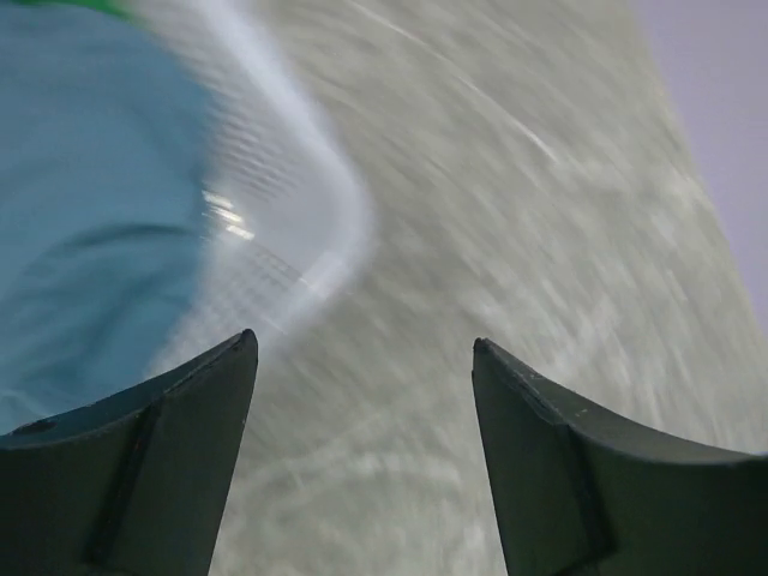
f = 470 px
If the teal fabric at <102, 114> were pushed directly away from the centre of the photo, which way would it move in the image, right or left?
Left
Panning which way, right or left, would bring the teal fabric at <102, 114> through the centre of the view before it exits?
Left
